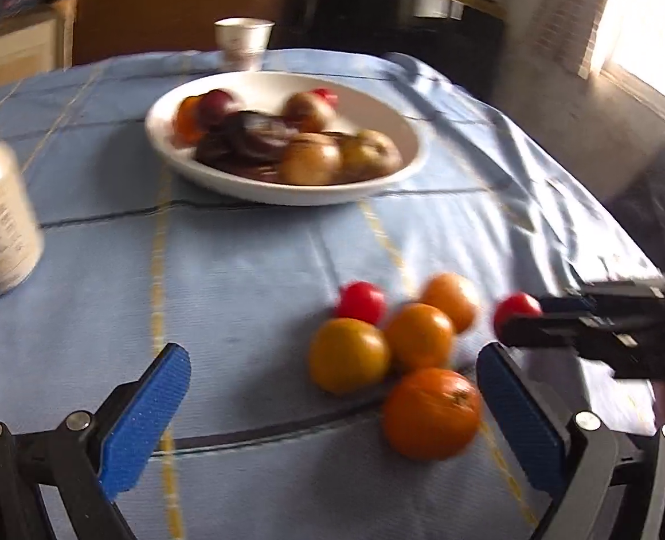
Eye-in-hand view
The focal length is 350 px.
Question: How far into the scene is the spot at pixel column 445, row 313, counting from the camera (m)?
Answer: 0.193 metres

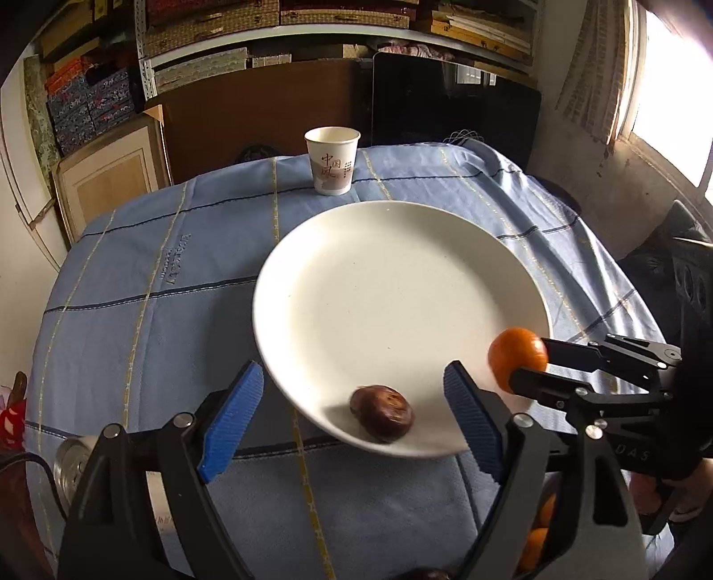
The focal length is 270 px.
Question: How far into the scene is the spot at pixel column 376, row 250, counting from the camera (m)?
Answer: 0.282 metres

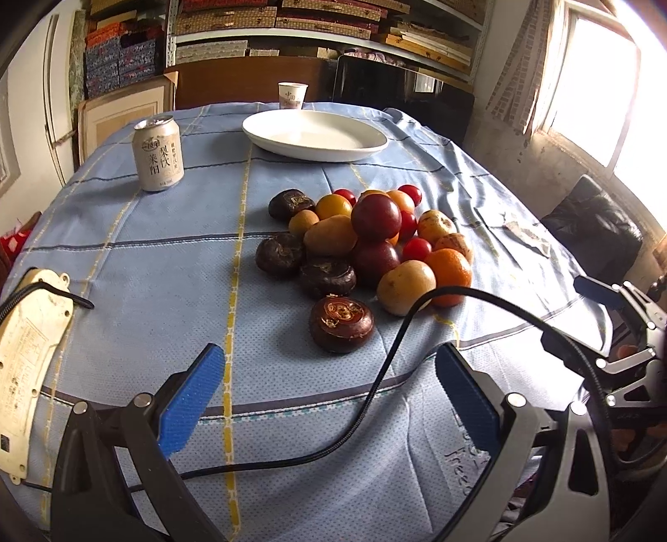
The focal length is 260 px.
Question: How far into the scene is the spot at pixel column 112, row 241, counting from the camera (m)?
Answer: 0.196 metres

